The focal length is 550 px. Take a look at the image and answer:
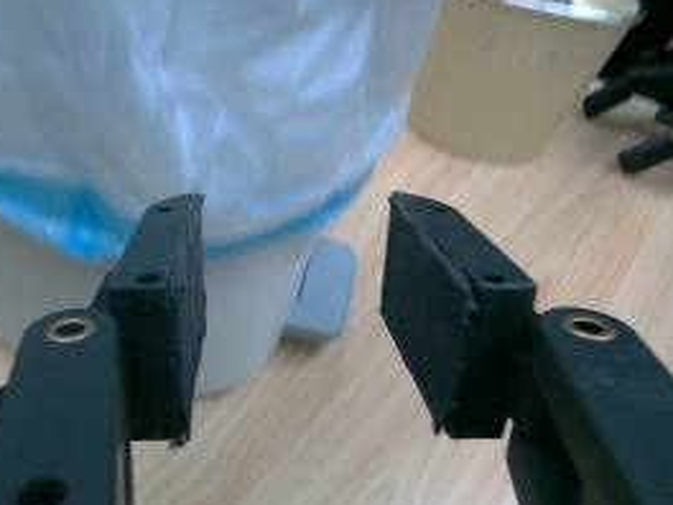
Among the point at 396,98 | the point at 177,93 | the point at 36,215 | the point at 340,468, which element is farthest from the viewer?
the point at 340,468

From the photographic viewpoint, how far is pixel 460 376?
0.088m

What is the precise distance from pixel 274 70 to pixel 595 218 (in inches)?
15.20

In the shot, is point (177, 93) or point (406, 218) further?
point (177, 93)

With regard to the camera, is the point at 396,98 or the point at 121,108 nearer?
the point at 121,108

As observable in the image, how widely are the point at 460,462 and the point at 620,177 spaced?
13.12 inches

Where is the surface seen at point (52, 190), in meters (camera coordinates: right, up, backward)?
(-0.082, 0.018, -0.150)

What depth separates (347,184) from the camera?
0.652 feet

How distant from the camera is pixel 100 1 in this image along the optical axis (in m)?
0.112

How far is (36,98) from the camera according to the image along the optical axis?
126 mm

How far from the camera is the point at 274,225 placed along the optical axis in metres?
0.172

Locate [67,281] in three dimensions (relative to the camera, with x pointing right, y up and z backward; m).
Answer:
(-0.104, -0.011, -0.202)

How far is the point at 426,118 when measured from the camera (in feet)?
1.559

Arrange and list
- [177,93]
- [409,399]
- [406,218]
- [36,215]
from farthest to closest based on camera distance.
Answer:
[409,399]
[36,215]
[177,93]
[406,218]

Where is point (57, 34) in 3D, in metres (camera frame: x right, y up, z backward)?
(-0.062, 0.049, -0.115)

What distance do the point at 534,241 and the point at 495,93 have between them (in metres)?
0.114

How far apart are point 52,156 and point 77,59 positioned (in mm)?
33

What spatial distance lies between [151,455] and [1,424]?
0.217m

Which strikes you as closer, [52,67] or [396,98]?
[52,67]

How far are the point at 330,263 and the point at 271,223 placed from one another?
152mm

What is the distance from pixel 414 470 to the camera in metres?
0.278

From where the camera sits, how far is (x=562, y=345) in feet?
0.251

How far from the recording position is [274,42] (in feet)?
0.439
